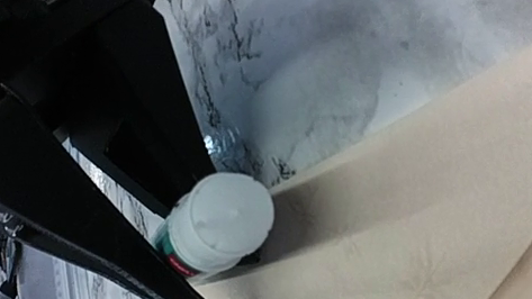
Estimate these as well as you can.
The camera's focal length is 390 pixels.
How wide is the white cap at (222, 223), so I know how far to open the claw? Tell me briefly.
It's about 0.017 metres across.

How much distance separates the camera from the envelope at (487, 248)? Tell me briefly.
Roughly 0.075 metres.

